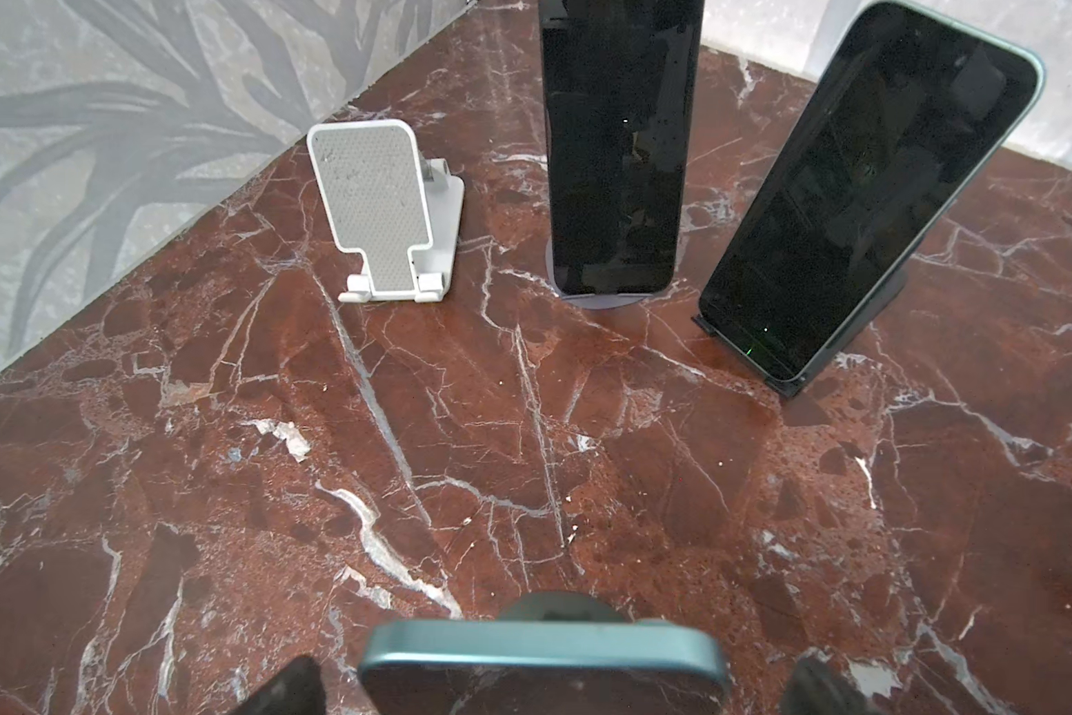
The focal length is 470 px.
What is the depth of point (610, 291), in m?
0.286
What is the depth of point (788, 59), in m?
0.426
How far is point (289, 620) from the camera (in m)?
0.250
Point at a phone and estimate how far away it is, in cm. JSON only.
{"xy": [922, 96], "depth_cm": 17.9}
